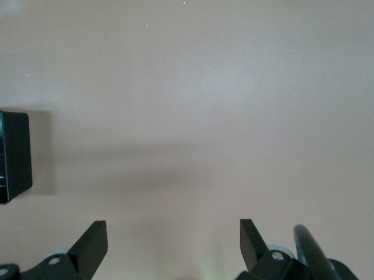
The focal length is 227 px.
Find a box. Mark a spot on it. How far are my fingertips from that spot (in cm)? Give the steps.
Where the fingertips would meet: pixel (173, 223), depth: about 16.4 cm
Box: pixel (14, 156), depth: about 58.7 cm
Forward = object depth - fingertip depth = 58.7 - 16.4 = 42.3 cm
Right of the fingertips: about -44.4 cm
Down from the fingertips: about -1.8 cm
Total distance = sqrt(forward^2 + right^2 + down^2) = sqrt(42.3^2 + (-44.4)^2 + (-1.8)^2) = 61.4 cm
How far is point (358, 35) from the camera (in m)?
0.600
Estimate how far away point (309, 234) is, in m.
0.141
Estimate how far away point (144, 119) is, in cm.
64.1
